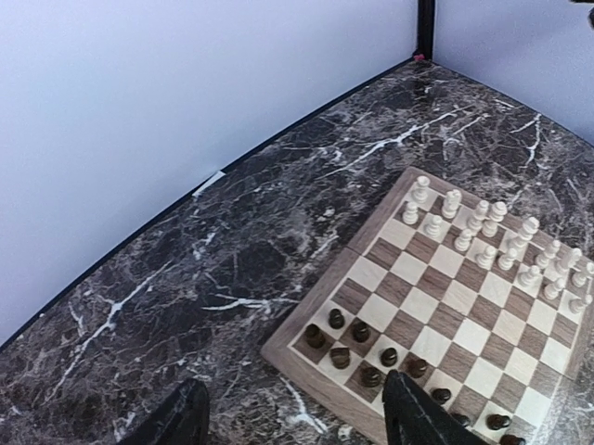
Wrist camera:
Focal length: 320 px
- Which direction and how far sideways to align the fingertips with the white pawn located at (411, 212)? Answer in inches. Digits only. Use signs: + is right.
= 5
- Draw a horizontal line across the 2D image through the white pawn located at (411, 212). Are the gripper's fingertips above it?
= no
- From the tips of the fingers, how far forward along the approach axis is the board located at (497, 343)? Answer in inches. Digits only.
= 4
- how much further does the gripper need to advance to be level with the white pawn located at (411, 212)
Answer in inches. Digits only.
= 9
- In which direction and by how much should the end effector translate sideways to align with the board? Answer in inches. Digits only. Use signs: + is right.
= 8
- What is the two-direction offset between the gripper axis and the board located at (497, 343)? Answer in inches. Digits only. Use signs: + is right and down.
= 8, 4
